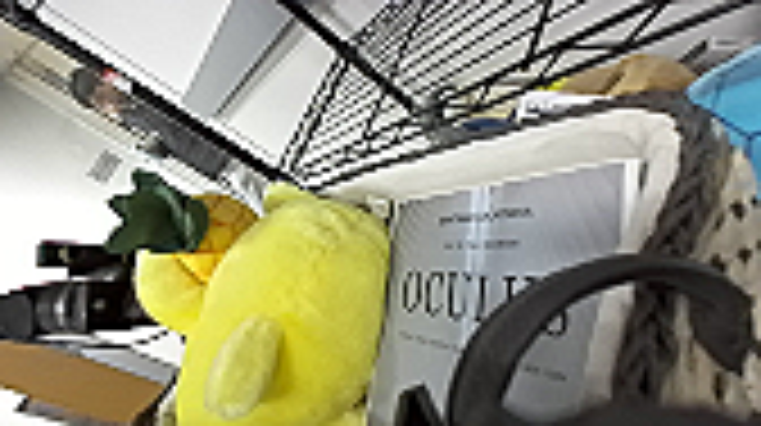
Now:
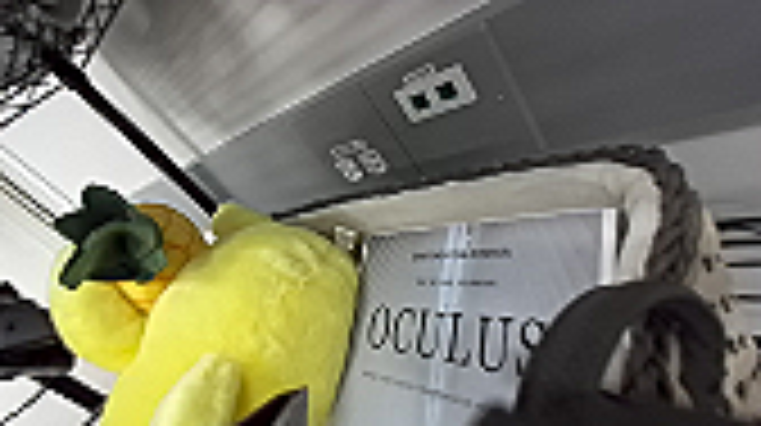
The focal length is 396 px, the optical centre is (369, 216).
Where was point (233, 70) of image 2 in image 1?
out of view
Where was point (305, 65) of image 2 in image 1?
out of view
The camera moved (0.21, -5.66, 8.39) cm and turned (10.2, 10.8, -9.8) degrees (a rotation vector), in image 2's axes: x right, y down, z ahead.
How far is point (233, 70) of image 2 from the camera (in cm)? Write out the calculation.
In image 1: out of view, so can't triangulate
Depth: about 49.4 cm
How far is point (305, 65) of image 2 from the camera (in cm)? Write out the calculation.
In image 1: out of view, so can't triangulate
Depth: about 42.9 cm
